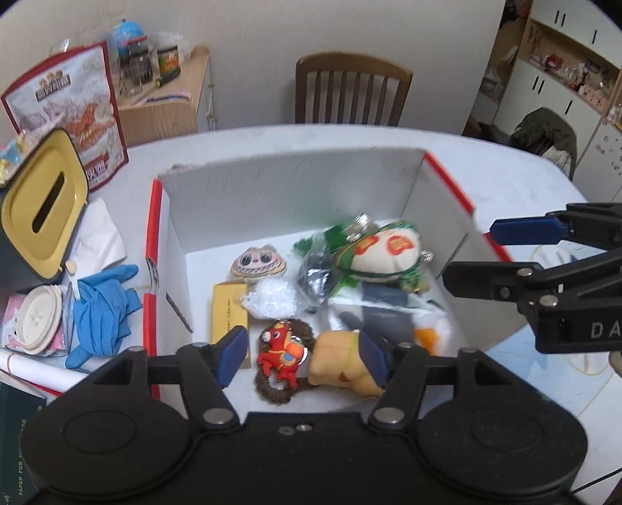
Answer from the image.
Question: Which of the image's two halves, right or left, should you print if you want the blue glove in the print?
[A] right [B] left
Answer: B

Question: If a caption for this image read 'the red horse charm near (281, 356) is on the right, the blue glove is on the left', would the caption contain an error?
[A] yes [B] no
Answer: B

